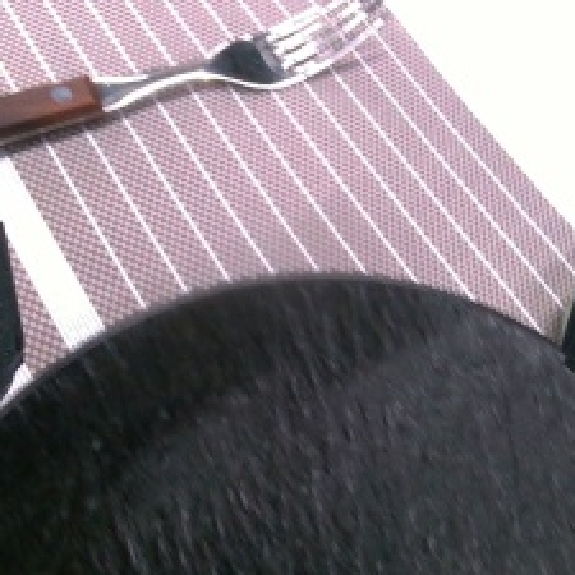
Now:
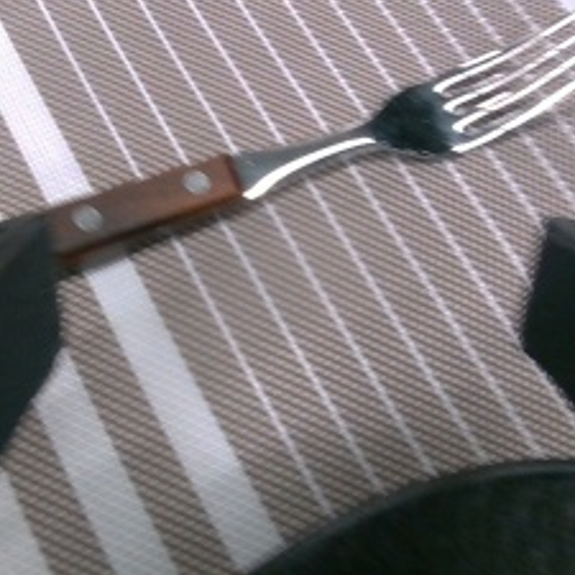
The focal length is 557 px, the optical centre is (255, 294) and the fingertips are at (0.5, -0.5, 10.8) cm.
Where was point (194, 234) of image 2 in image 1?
[63, 140]
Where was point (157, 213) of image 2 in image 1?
[28, 115]
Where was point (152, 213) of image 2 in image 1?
[24, 115]
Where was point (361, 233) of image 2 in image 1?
[200, 141]
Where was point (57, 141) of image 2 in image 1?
out of view
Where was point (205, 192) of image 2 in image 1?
[69, 102]
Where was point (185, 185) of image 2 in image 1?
[52, 96]
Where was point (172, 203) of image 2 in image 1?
[41, 108]
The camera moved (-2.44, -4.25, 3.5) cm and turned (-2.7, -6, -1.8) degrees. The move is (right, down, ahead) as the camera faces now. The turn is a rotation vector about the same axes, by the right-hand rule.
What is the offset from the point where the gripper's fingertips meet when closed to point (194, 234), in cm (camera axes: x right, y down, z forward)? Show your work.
In image 1: (63, 140)
Lens distortion: small
Without the rotation = (63, 140) rotated by (2.7, 6, 1.8) degrees = (129, 111)
Shift in y = 111 - 234 = -123 px
Pixels from centre = 111 - 294 = -183 px
Depth = (focal length * move down - pixels from centre * move ahead) / shift = (557 * (-4.25) - (-183) * 3.5) / (-123) = (-2367.25 - (-640.5)) / (-123) = -1726.75 / (-123) = 14.0 cm
Right of the camera = (x - centre x) * depth / focal length = (194 - 255) * 14.0 / 557 = -1.5 cm
Down from the camera = (y - centre y) * depth / focal length = (234 - 294) * 14.0 / 557 = -1.5 cm
Offset = (right, down, depth) - fingertips = (-1.5, -1.5, 14.0) - (0.5, -0.5, 10.8) = (-2.0, -1.0, 3.2) cm
Between the fingers? no
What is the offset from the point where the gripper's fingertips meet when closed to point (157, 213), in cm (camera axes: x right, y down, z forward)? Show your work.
In image 1: (28, 115)
Lens distortion: small
Without the rotation = (28, 115) rotated by (2.7, 6, 1.8) degrees = (96, 87)
Shift in y = 87 - 213 = -126 px
Pixels from centre = 87 - 294 = -207 px
Depth = (focal length * move down - pixels from centre * move ahead) / shift = (557 * (-4.25) - (-207) * 3.5) / (-126) = (-2367.25 - (-724.5)) / (-126) = -1642.75 / (-126) = 13.0 cm
Right of the camera = (x - centre x) * depth / focal length = (157 - 255) * 13.0 / 557 = -2.3 cm
Down from the camera = (y - centre y) * depth / focal length = (213 - 294) * 13.0 / 557 = -1.9 cm
Offset = (right, down, depth) - fingertips = (-2.3, -1.9, 13.0) - (0.5, -0.5, 10.8) = (-2.8, -1.4, 2.2) cm
Between the fingers? no
